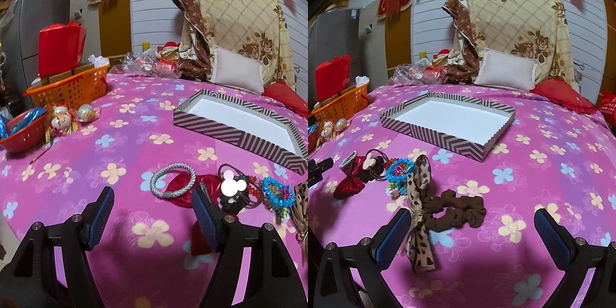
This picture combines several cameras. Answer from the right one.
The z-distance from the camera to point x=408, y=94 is 26 inches.
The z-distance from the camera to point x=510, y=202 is 8 inches.
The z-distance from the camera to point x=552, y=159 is 10 inches.
